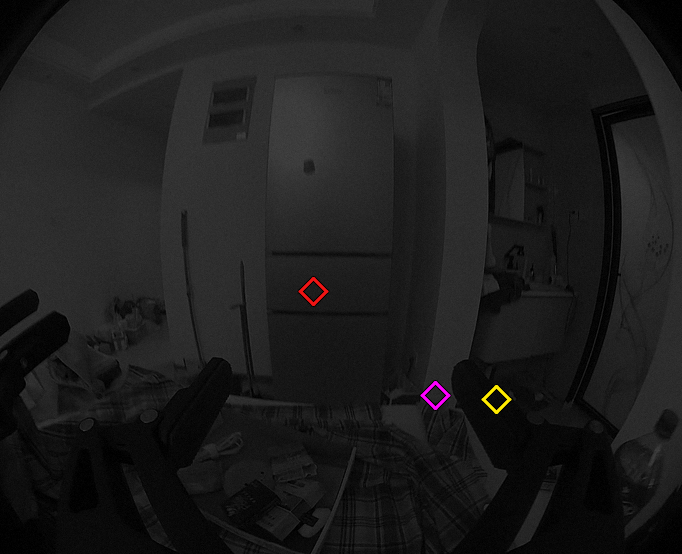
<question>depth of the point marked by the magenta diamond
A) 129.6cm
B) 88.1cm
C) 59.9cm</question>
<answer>A) 129.6cm</answer>
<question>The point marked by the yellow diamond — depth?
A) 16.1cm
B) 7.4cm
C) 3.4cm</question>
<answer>B) 7.4cm</answer>
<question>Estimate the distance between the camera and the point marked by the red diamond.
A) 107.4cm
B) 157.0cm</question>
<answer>A) 107.4cm</answer>
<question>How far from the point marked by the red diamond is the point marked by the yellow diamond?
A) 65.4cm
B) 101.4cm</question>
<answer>B) 101.4cm</answer>
